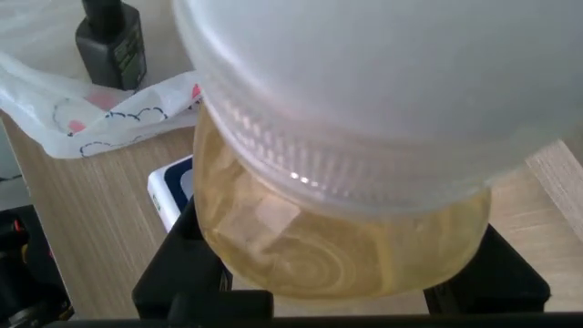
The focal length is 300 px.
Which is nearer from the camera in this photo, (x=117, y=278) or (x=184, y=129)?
(x=117, y=278)

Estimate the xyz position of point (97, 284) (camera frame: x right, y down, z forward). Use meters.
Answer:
(-0.184, 0.116, 0.281)

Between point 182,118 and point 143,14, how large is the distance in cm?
16.0

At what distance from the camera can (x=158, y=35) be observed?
1.285ft

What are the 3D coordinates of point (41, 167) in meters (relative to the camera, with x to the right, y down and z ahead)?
(-0.252, 0.005, 0.298)

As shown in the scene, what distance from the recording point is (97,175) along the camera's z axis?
0.316 m

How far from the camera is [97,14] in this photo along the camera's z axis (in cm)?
27.2

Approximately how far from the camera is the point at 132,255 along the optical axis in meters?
0.301

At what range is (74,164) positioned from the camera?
0.312m

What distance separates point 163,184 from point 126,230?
0.234 feet

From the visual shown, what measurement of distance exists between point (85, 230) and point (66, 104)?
0.126m

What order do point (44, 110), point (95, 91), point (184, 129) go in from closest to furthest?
point (44, 110) → point (95, 91) → point (184, 129)

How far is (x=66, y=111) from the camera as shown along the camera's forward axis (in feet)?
0.809

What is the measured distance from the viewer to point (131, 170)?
33.1 cm

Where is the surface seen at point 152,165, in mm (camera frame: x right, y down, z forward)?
(-159, 3, 341)

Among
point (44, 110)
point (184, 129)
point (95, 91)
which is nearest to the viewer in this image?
point (44, 110)

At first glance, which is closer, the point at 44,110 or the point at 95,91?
the point at 44,110

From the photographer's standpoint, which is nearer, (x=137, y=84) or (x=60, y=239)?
(x=60, y=239)

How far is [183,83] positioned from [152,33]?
151mm

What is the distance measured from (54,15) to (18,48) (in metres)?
0.054

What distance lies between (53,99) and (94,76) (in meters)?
0.094

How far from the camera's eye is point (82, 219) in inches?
11.66

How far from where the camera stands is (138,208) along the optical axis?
319 mm
